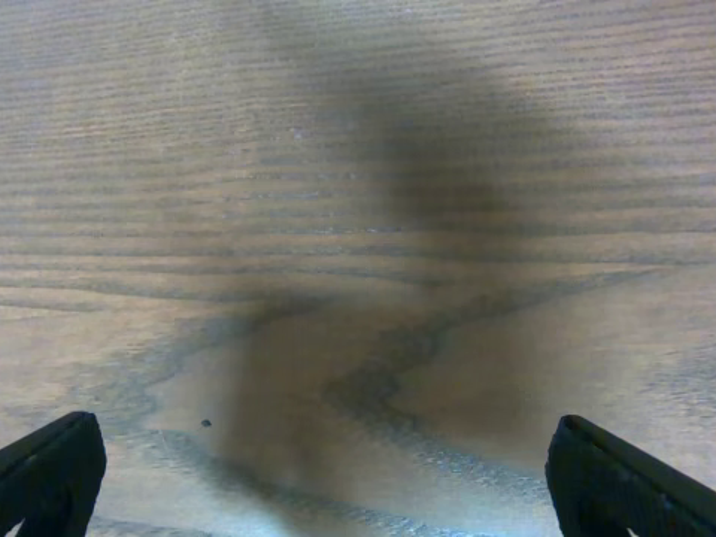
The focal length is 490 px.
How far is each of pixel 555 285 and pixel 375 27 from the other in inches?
4.89

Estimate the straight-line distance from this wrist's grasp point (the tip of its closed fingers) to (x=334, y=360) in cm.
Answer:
7.4

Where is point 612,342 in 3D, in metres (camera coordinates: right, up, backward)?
(0.082, -0.024, -0.163)

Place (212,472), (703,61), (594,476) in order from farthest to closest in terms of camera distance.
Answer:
(703,61) → (212,472) → (594,476)

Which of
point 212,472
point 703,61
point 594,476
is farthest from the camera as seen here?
point 703,61

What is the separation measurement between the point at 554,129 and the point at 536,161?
15 mm

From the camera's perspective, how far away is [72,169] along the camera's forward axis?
0.196 metres

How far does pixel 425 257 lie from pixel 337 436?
2.71 inches

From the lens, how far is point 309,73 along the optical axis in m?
0.197

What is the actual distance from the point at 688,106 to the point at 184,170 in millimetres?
188

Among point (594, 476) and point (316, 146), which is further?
point (316, 146)

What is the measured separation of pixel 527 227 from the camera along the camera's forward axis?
174 millimetres

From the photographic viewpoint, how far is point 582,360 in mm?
163

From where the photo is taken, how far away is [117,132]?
0.198m

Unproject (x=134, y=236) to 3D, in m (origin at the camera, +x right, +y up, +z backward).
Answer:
(-0.089, 0.013, -0.186)

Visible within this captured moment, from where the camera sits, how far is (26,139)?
201 mm

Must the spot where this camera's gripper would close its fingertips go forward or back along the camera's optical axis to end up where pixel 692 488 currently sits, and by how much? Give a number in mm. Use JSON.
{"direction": "back", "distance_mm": 27}

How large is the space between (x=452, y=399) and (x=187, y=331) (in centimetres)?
9.7

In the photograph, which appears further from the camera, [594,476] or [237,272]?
[237,272]

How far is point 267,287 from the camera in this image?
0.579ft

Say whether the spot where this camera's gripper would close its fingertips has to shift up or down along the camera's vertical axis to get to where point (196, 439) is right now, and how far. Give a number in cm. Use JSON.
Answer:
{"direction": "down", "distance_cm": 2.6}

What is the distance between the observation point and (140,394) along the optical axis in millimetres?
171

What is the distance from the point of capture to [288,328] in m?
0.172

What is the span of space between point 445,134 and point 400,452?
0.377 feet

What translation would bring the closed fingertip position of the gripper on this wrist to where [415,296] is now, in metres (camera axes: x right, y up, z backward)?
(0.028, 0.024, -0.077)

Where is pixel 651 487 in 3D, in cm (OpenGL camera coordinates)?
(4.0, -3.0, -6.8)
